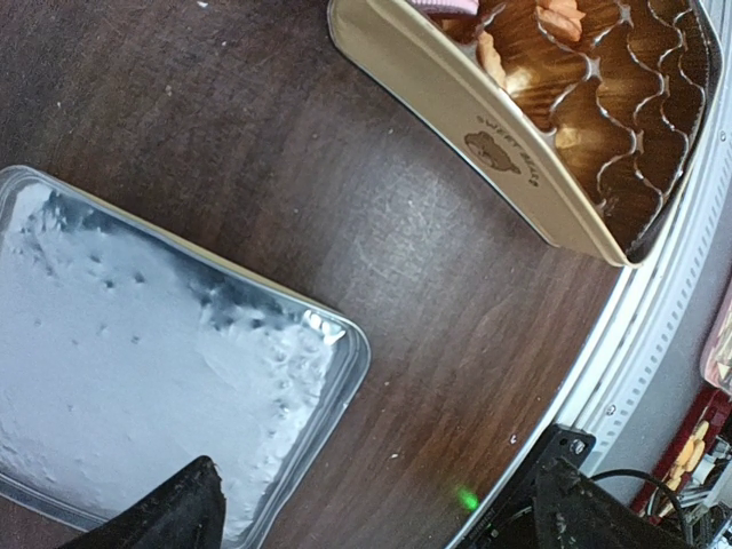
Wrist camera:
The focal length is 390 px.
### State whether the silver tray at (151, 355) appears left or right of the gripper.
left

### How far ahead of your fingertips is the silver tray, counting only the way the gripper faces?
approx. 59 millimeters

